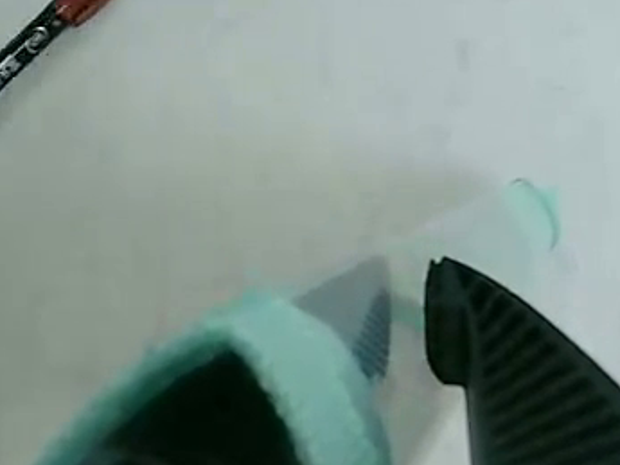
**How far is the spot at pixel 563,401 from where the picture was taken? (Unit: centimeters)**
10.0

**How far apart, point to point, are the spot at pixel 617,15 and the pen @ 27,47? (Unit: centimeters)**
20.5

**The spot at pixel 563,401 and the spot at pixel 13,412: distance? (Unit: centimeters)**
23.0

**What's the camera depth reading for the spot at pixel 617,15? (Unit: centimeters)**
27.0

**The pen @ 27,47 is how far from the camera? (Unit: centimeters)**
29.2

